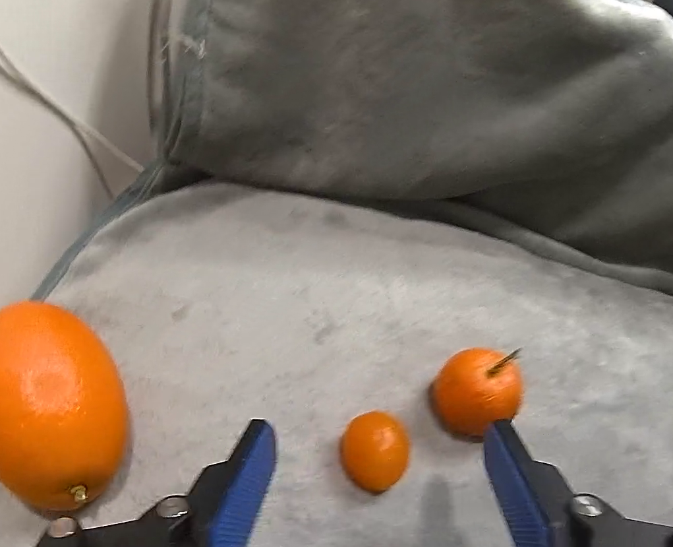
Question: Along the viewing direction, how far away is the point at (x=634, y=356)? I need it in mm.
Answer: Approx. 201 millimeters.

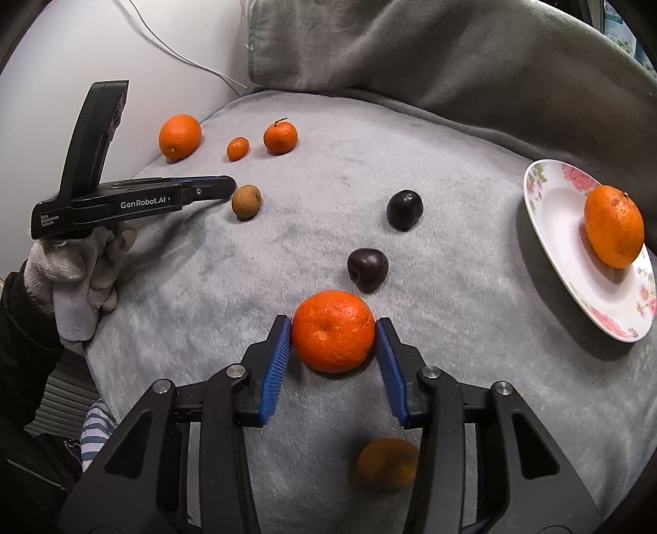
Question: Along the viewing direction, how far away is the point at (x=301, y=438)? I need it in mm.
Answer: Approx. 103 millimeters.

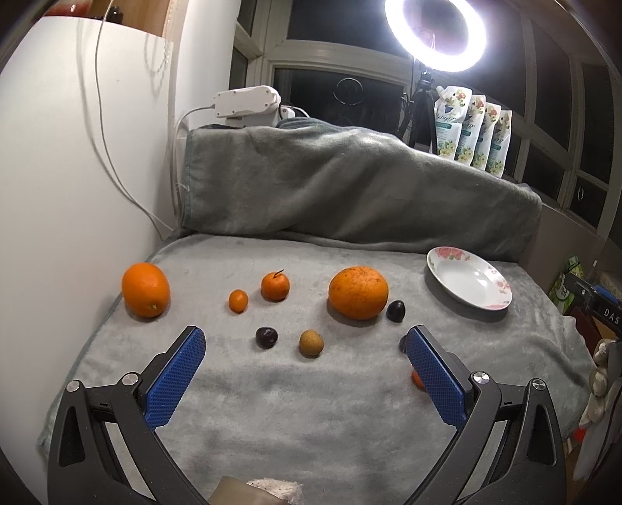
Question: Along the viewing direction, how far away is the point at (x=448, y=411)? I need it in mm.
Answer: Approx. 61 millimeters.

